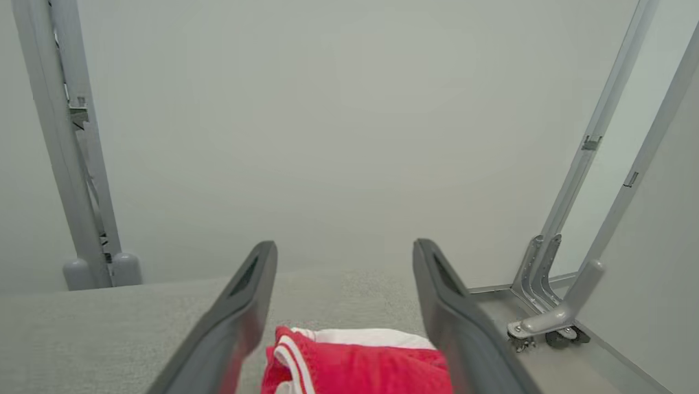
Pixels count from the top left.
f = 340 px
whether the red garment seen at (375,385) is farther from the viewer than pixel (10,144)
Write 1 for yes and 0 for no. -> 0
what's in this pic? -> Two gripper fingers reach over a grey surface toward a bunched red and white cloth, with pale panels and metal frames behind.
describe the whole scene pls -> A red and white cloth lies on a grey surface at the bottom, between two dark grey gripper fingers. Plain pale panels fill the background, with grey metal posts on the left and right. At lower right, the frame stands on the floor on casters.
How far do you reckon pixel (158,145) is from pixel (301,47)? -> 27.0 centimetres
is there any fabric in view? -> Yes, there's a piece of fabric at the bottom of the frame, between the gripper fingers.
